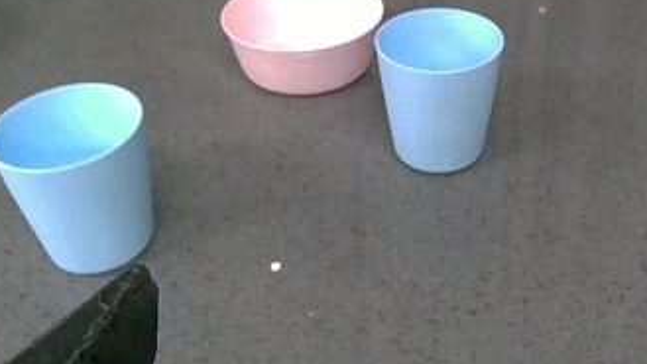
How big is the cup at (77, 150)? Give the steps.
Actual span ~ 10.1 cm
Edges: (43, 92), (137, 254)
Span in the image = sqrt((137 - 43)**2 + (254 - 92)**2) = 187 px
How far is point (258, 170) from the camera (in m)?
0.495
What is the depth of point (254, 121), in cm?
54.1
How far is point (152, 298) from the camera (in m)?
0.098
